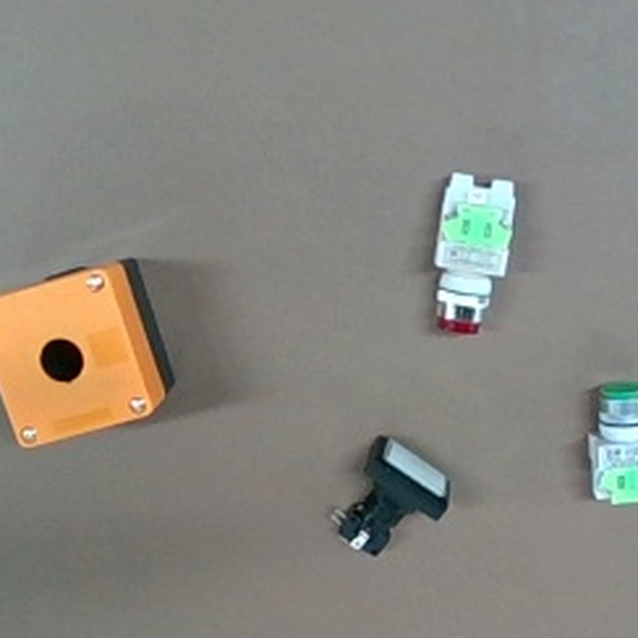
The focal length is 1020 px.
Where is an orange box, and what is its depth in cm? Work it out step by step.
Location: (71, 343)
Endpoints: (50, 278), (98, 427)
Size in pixels = sqrt((98 - 50)^2 + (427 - 278)^2) = 157 px
Actual size: about 7.7 cm
Depth = focal length * actual size / size in pixels = 1020 * 7.7 / 157 = 50.0 cm
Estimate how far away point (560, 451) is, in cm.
58.3
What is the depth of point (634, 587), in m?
0.60
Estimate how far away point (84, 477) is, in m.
0.58
